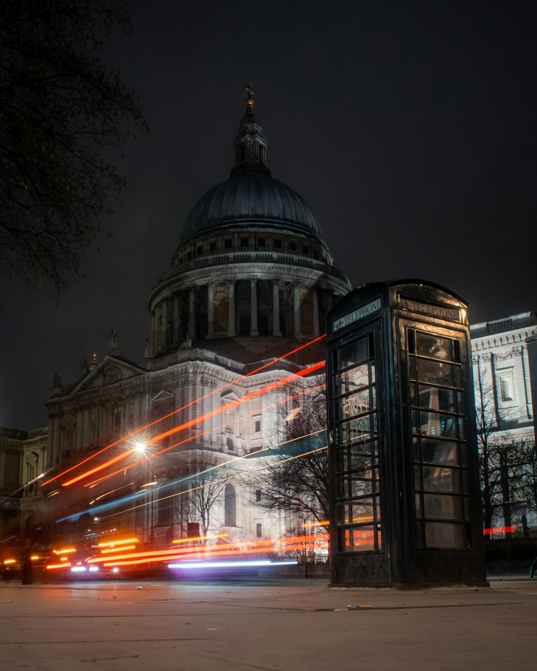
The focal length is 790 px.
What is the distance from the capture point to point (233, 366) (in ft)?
258

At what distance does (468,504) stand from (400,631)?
7653 millimetres

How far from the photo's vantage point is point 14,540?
62344 millimetres

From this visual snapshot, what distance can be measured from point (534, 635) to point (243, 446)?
7125cm

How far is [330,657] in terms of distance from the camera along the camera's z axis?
4.64 metres

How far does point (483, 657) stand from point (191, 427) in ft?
223

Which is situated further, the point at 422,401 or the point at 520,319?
the point at 520,319

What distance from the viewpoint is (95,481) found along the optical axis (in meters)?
74.7

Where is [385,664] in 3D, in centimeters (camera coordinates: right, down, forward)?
(65, 182, 434)

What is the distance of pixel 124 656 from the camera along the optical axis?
4.60 metres

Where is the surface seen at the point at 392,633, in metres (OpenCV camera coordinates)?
(0.93, 2.23, 5.89)

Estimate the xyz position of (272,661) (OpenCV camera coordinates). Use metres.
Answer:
(0.02, 1.85, 4.48)

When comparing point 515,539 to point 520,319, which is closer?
point 515,539

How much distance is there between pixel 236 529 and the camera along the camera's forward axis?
70.7 m

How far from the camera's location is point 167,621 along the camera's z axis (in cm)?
711

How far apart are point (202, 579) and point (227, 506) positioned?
41.7 meters

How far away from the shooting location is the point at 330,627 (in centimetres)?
641

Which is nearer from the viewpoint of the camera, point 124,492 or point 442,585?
point 442,585

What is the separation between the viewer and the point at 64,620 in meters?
7.34

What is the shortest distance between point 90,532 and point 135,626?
4591 cm

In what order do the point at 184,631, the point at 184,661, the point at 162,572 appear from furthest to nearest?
the point at 162,572, the point at 184,631, the point at 184,661

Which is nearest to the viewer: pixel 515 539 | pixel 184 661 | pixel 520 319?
pixel 184 661

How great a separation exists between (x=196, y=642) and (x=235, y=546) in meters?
63.6
